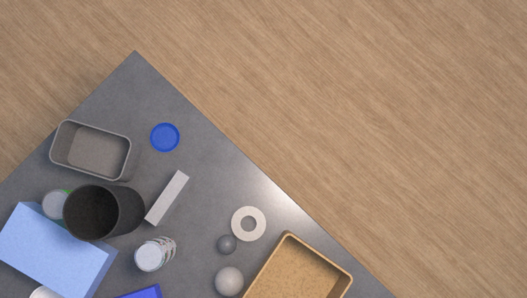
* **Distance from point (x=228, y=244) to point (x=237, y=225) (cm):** 4.4 centimeters
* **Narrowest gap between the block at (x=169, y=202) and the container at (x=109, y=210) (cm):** 1.9 centimeters
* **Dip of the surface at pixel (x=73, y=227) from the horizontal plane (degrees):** 90 degrees
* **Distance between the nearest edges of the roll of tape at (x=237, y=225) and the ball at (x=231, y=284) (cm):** 5.4 centimeters
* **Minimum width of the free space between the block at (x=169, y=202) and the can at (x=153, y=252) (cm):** 2.3 centimeters
